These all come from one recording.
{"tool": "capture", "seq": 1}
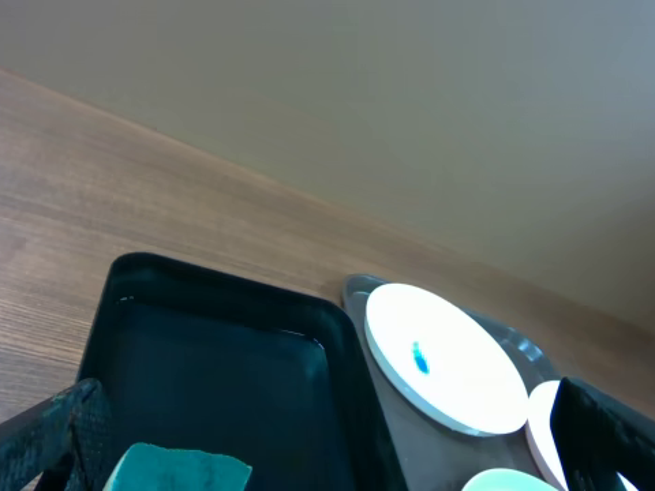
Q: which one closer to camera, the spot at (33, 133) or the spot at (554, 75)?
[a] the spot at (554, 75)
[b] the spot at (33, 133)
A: b
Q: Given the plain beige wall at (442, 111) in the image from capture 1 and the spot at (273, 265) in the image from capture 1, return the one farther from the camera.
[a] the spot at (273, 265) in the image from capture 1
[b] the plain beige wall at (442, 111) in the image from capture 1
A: b
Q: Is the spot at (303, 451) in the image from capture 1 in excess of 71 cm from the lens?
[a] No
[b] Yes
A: a
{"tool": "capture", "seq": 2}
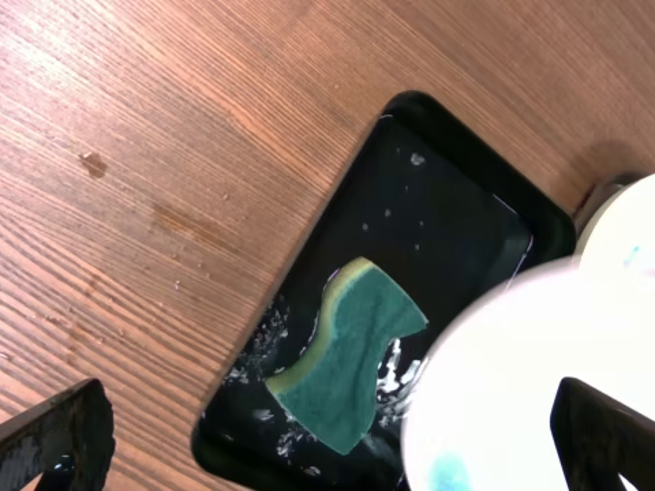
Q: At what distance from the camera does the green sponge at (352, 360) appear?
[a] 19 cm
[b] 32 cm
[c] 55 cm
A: b
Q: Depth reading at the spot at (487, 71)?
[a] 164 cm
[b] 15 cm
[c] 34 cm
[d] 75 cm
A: c
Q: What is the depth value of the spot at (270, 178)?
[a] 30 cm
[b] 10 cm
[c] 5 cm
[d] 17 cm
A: a
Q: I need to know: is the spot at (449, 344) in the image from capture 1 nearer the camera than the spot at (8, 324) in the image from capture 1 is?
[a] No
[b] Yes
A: a
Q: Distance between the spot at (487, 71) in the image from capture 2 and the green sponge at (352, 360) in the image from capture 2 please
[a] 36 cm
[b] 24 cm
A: b
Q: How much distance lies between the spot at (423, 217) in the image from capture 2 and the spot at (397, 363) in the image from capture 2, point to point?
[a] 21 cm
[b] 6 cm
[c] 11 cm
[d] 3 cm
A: c
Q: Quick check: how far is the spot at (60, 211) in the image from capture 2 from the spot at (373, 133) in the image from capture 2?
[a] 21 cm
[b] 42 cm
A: a
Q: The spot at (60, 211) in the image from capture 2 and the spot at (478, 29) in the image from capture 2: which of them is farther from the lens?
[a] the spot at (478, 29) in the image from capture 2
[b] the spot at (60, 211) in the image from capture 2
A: a
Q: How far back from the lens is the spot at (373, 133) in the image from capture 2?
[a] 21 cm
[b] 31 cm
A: b
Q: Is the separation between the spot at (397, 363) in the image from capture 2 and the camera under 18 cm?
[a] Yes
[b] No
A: b
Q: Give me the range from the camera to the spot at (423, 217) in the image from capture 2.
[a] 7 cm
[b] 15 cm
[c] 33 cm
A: c
